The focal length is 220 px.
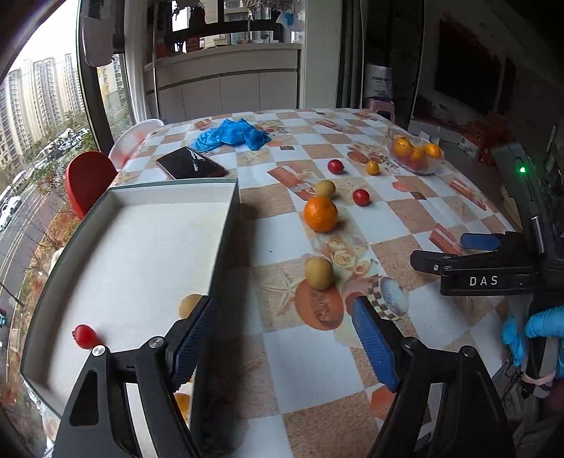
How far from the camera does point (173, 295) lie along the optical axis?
6.88 inches

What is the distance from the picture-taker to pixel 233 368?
0.139 m

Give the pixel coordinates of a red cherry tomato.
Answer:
(85, 336)

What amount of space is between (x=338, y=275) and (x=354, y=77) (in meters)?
1.698

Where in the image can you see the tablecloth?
(317, 370)

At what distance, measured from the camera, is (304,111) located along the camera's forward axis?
0.596 meters

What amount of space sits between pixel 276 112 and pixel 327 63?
3.592ft

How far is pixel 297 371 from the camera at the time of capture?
0.457 ft

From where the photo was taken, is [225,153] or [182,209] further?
[225,153]

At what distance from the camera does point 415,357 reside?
61mm

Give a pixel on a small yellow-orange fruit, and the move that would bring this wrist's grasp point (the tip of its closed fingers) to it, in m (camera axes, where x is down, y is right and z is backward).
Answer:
(373,167), offset (-0.153, 0.143, -0.187)

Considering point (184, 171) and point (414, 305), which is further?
point (184, 171)

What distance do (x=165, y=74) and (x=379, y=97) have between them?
1666 mm

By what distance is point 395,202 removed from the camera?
0.911ft

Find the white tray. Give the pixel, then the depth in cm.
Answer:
(141, 254), 20.4 cm

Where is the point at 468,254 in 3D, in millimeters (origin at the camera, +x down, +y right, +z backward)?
(18, 247, -214)

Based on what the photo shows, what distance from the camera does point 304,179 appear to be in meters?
0.308

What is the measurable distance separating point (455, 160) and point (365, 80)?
1520mm

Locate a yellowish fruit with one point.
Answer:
(190, 305)

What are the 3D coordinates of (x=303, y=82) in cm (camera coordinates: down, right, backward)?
(-114.7, 13.9, -127.1)

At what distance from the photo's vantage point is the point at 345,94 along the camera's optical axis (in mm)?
1348

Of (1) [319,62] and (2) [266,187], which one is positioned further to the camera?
(1) [319,62]
